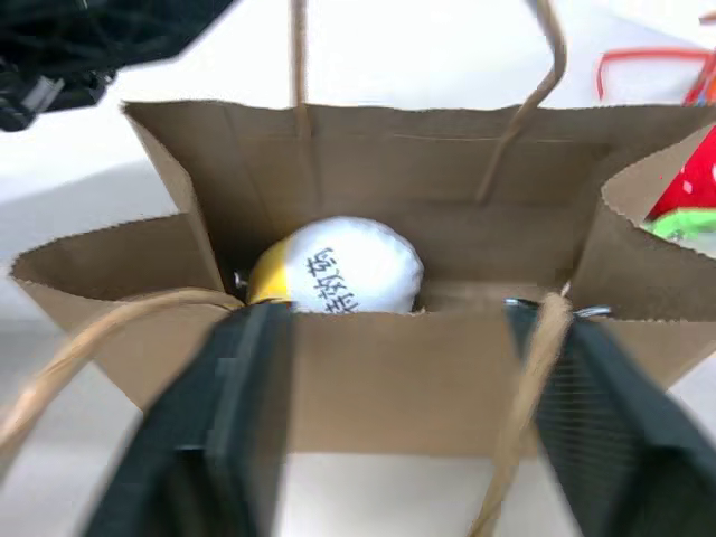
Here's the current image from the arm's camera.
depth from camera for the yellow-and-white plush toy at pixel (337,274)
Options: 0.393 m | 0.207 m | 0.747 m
0.207 m
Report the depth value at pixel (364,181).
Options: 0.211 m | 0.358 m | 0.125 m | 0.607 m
0.211 m
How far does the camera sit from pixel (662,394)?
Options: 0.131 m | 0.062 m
0.062 m
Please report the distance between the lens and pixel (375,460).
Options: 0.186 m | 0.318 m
0.186 m
